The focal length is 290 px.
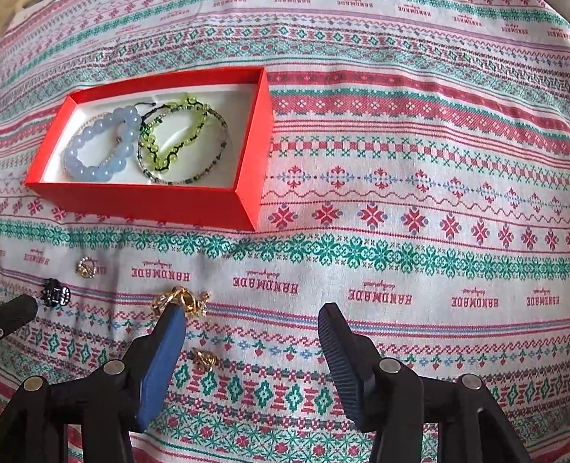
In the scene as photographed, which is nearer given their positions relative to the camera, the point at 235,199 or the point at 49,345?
the point at 235,199

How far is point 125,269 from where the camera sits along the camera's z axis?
0.650ft

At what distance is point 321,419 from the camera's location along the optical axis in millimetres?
160

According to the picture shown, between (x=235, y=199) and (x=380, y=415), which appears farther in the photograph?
(x=235, y=199)

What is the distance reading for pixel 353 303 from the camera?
186 millimetres

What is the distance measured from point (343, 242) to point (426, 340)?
0.091 meters

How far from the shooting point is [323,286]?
0.617 ft

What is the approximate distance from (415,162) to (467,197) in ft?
0.170

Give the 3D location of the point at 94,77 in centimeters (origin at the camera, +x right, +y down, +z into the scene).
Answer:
(-22.6, -19.3, 26.5)

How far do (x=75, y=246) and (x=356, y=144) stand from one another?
0.852ft

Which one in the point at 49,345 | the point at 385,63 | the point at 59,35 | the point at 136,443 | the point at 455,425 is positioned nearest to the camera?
the point at 455,425

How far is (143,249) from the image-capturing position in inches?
7.87

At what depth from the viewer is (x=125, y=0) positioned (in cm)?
30.1

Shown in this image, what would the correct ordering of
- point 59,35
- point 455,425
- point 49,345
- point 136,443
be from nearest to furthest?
point 455,425
point 136,443
point 49,345
point 59,35

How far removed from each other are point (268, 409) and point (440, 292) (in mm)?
140

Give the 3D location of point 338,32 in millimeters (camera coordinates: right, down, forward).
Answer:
(65, -220, 266)

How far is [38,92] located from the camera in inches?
10.69

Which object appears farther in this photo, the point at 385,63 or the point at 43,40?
the point at 43,40

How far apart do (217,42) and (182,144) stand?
0.151 m

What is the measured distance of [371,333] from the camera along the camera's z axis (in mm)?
181

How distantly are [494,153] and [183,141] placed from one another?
0.870ft

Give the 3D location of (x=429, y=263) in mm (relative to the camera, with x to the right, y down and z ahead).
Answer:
(102, 22, 188)

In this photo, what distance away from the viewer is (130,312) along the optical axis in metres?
0.194
